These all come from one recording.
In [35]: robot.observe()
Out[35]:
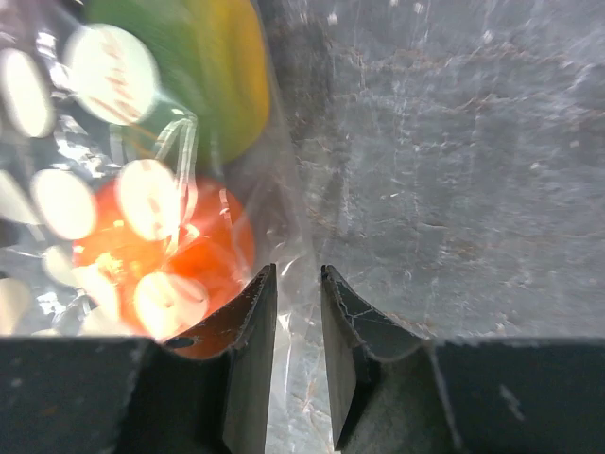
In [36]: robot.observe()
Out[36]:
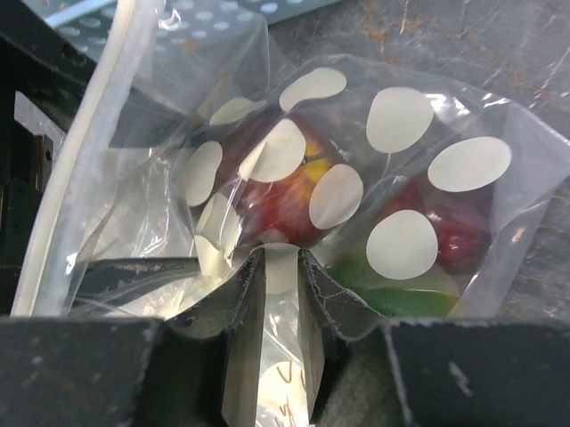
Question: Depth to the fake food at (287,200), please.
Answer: Estimated at 143 mm.

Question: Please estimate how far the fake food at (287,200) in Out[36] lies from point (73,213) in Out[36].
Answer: Close to 76 mm.

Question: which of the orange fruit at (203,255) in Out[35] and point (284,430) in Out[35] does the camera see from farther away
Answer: Point (284,430) in Out[35] is further away.

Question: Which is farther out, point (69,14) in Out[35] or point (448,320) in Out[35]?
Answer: point (448,320) in Out[35]

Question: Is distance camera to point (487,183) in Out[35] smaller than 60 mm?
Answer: Nope.

